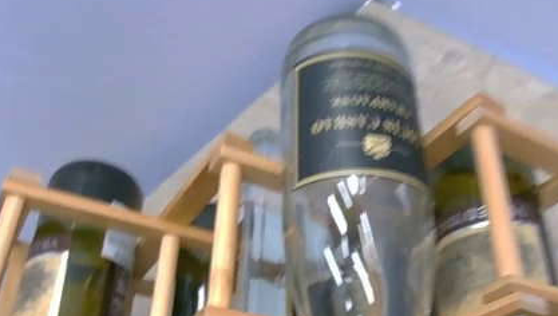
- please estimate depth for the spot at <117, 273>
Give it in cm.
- 43.4 cm
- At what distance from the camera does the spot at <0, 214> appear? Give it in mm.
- 387 mm
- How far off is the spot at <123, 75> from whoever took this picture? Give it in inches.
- 25.3 in
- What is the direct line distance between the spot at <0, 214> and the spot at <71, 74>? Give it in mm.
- 251 mm
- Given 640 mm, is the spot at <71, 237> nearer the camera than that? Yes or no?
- yes
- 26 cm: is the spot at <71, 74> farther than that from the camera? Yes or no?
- yes
